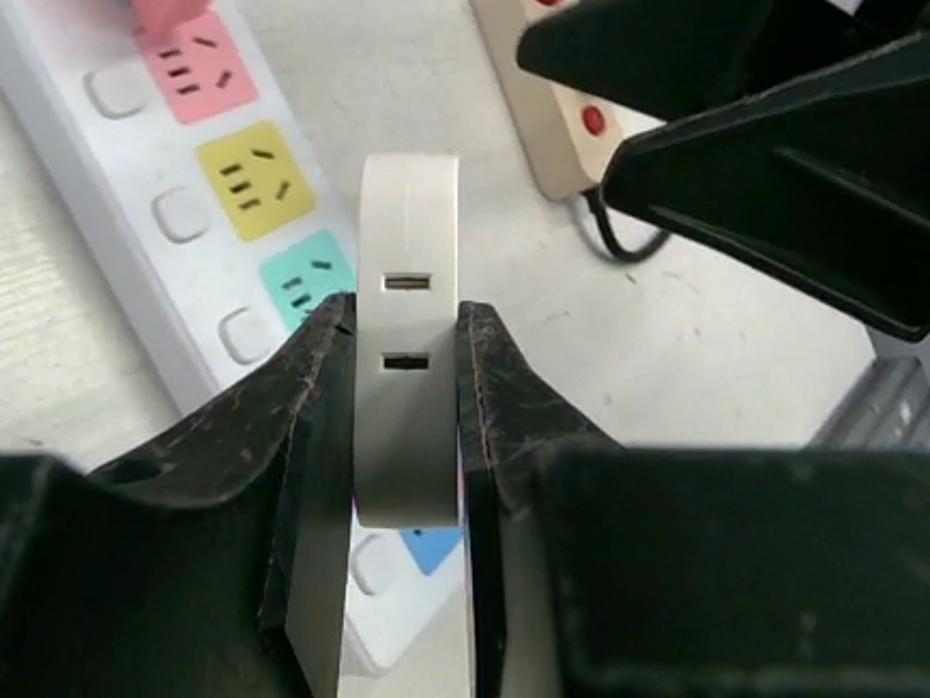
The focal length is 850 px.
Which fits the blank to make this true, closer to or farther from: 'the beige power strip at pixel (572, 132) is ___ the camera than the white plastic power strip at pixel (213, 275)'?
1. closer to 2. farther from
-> 2
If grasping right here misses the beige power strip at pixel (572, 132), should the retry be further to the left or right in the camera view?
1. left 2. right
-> 2
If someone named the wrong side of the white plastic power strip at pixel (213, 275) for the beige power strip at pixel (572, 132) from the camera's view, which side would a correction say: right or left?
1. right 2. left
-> 1
